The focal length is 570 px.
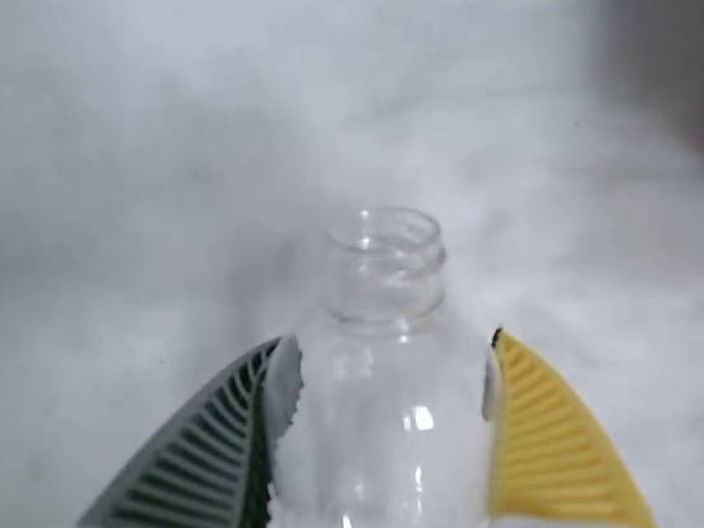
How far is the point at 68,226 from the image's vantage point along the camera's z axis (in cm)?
13.0

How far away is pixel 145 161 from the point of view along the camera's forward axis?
126 millimetres

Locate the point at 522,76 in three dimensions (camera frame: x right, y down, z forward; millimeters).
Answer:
(36, -40, 120)

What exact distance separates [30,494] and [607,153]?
166mm

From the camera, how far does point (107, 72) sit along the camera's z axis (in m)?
0.120

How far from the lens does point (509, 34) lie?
0.117 meters

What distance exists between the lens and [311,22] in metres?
0.117

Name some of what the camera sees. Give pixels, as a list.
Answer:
- open-necked bottle (384,392)

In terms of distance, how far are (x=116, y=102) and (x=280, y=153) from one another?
0.116 ft

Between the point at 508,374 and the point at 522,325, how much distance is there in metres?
0.028

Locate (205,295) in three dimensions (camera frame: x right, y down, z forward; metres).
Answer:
(-0.035, 0.007, 0.136)

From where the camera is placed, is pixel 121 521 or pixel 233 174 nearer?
pixel 121 521

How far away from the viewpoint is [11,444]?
0.477ft

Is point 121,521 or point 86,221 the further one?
point 86,221

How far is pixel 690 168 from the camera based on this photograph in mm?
126

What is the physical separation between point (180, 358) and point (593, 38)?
0.386 ft

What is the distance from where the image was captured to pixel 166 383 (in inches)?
5.58

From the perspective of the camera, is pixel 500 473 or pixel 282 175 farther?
pixel 282 175
